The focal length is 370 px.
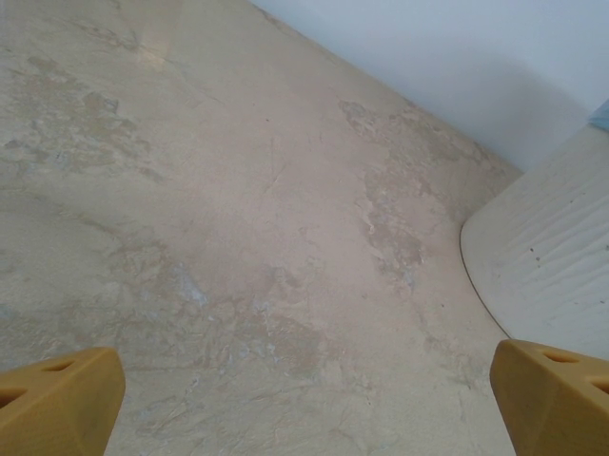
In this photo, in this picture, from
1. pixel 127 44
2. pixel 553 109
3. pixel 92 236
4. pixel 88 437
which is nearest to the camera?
pixel 88 437

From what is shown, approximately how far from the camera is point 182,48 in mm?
404

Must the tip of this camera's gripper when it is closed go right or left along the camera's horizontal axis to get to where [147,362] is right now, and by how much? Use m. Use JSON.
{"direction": "left", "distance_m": 0.091}

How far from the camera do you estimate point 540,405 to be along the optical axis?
0.247 ft

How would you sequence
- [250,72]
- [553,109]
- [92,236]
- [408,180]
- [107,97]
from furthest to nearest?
1. [553,109]
2. [408,180]
3. [250,72]
4. [107,97]
5. [92,236]

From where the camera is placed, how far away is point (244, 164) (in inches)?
13.83

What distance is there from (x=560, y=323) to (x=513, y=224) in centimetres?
10.8

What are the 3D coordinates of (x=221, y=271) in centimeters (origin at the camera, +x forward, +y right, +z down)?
(27.6, -5.9, 3.4)

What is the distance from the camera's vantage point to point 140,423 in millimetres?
198

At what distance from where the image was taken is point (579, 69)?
1.996 feet

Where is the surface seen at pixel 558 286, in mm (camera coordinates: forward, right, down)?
(355, 249, 59)

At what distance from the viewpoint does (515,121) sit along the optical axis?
688 mm

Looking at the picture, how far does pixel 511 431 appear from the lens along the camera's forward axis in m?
0.086

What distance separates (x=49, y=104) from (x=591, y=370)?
1.133ft

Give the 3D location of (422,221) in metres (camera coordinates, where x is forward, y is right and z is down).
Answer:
(0.455, 0.149, -0.005)

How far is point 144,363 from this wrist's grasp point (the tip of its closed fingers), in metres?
0.160

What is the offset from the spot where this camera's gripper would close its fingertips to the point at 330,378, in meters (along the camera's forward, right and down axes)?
(0.178, 0.021, 0.078)

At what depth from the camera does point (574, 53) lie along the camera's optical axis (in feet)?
1.938

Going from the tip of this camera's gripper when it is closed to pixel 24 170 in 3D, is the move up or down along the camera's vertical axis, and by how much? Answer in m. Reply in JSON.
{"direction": "up", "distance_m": 0.071}

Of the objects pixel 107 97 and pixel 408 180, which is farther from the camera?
pixel 408 180

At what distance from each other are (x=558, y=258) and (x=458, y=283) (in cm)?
10.2

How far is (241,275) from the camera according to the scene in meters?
0.282

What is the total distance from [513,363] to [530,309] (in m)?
0.355

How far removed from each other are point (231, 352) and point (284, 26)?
1.673 ft

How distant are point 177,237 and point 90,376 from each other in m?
0.196

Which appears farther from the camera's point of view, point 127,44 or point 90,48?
point 127,44

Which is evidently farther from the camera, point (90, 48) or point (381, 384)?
point (90, 48)
